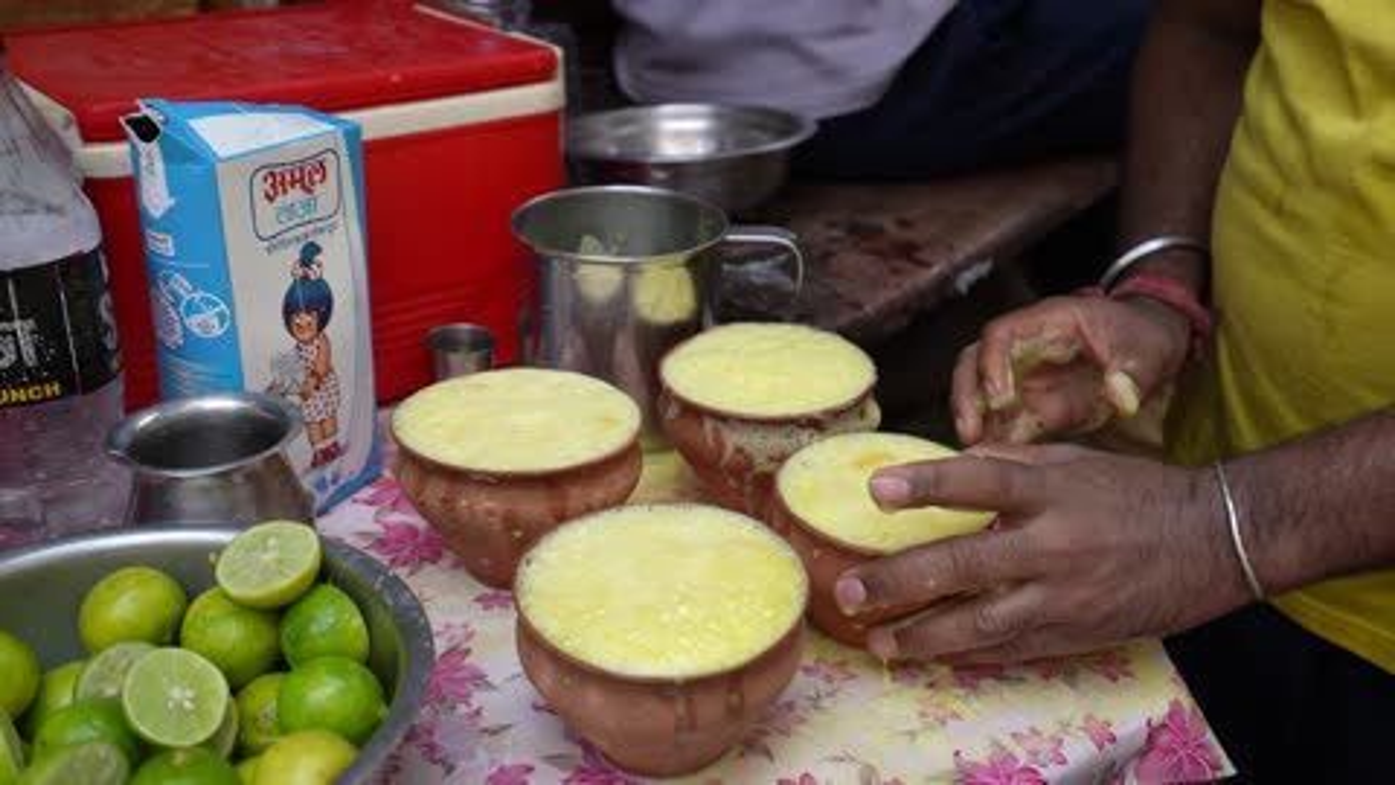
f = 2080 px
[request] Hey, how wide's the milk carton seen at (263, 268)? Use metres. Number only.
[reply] 0.105
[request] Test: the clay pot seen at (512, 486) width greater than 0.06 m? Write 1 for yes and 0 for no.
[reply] 1
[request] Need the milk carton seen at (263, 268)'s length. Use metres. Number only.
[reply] 0.198
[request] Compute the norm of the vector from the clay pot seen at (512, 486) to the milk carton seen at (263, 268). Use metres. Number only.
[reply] 0.164
